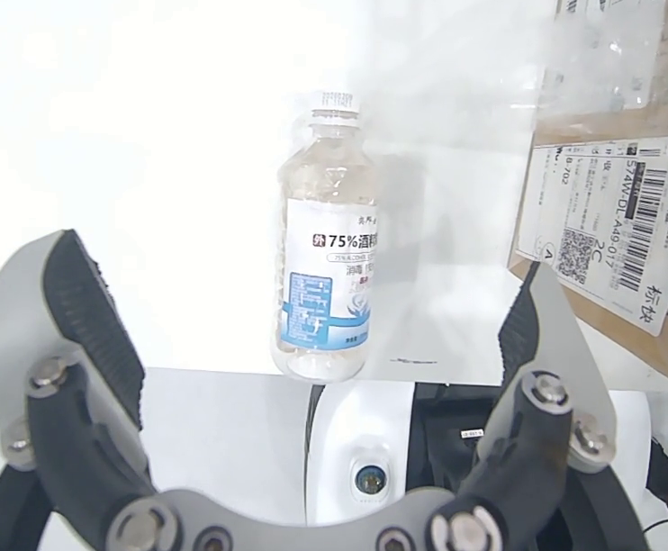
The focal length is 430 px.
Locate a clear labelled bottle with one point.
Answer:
(329, 244)

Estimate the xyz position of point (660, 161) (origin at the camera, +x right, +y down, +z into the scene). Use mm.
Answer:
(135, -47, 177)

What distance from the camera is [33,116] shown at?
10.71 inches

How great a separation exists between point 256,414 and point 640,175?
0.988 meters

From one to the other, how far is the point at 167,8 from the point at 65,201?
0.496ft

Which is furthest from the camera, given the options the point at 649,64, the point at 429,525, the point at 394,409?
the point at 394,409

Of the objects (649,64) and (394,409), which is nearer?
(649,64)

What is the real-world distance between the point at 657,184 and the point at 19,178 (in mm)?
375

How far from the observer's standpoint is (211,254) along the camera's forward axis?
313mm

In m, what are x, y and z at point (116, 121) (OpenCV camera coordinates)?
(-0.149, -0.105, 0.278)

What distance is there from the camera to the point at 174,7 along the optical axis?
0.259 metres

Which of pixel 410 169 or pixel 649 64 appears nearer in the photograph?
pixel 649 64

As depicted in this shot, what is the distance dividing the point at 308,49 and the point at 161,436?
1.020 meters

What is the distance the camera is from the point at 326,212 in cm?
24.2

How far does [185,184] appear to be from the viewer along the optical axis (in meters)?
0.295

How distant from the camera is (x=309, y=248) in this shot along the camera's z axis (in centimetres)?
24.8

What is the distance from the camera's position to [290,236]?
25.3 cm

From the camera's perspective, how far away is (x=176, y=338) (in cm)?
33.2
